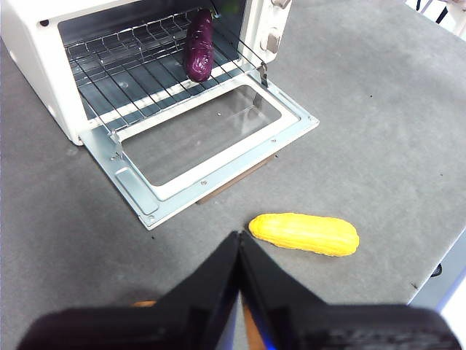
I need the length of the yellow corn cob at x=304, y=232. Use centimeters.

13.8 cm

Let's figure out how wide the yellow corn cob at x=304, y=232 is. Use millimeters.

43 mm

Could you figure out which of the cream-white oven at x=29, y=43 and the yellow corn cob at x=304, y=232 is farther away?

The yellow corn cob

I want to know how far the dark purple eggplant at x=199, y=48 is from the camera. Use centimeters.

47.6 cm

